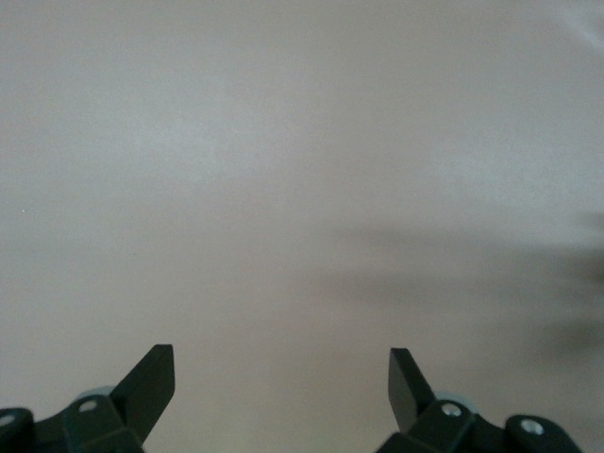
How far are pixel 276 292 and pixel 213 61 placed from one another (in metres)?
0.39

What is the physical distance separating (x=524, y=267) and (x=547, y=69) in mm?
331

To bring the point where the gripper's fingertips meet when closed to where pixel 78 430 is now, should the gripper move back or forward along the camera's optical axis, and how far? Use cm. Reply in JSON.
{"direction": "back", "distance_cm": 7.1}

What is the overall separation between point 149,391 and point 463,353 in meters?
0.64

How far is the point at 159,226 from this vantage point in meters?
0.62

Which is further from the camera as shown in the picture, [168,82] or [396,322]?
[396,322]

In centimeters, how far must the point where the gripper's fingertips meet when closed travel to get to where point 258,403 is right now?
55.8

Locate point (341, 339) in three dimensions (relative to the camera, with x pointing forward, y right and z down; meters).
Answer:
(0.645, 0.064, 0.192)

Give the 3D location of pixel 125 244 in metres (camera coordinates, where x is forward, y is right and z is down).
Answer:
(0.621, -0.307, 0.024)

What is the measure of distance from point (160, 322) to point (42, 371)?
0.23 meters

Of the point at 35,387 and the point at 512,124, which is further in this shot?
the point at 35,387

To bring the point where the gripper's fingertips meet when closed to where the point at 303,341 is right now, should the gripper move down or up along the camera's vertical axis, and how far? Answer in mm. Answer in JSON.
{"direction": "down", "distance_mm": 133}

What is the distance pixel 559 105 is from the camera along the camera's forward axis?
59.9 centimetres

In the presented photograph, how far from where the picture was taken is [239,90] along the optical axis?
1.942ft

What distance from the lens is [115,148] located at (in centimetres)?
60.1

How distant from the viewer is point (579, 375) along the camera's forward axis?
0.66 meters

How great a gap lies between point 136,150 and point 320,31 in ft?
1.17

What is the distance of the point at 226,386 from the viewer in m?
0.65

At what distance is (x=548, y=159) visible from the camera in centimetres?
61.0

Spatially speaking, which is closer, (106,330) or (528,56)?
(528,56)

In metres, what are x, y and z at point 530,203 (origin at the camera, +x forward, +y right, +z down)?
(0.619, 0.385, -0.046)

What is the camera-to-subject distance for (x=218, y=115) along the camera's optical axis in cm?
59.7

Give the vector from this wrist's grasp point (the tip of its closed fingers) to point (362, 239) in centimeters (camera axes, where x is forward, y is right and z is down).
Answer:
(45.9, 10.9, -4.8)

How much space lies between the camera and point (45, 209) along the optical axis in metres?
0.61

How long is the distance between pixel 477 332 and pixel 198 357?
1.626ft
